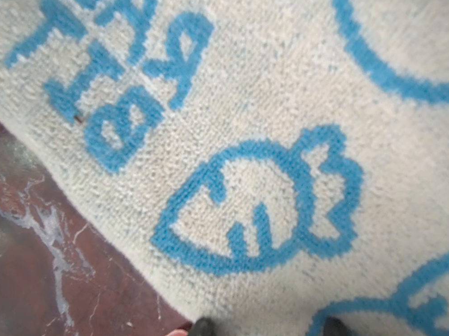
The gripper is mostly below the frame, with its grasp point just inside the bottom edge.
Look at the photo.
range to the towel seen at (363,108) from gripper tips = 2.8 in
